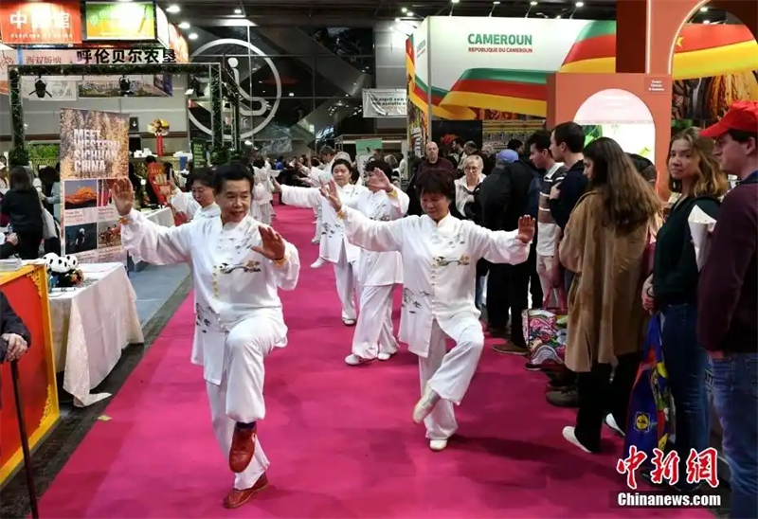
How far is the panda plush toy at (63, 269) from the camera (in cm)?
443.0
